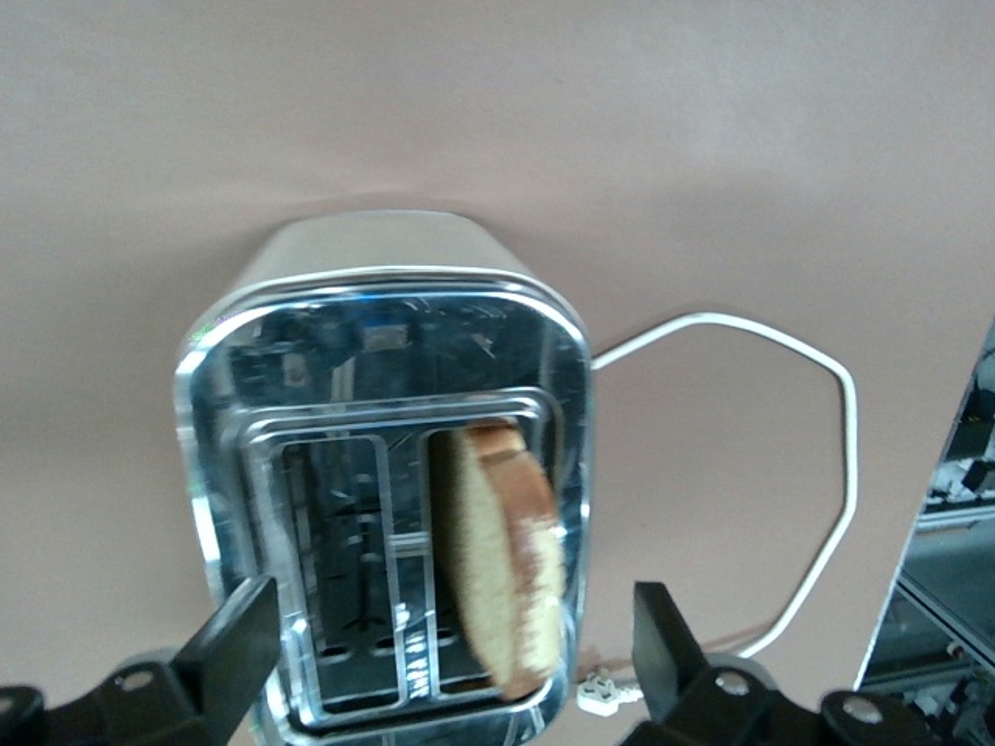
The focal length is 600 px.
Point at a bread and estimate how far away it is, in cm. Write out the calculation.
Pixel: (501, 578)
Opposite edges: (485, 425), (514, 698)
Span in the image = √((514 - 485)² + (698 - 425)²) = 275 px
Actual span ≈ 10.2 cm
Distance from the camera = focal length · actual span / span in the image = 600 · 10.2 / 275 = 22.3 cm
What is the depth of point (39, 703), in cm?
10.8
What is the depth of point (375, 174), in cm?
35.2
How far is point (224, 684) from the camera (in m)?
0.121
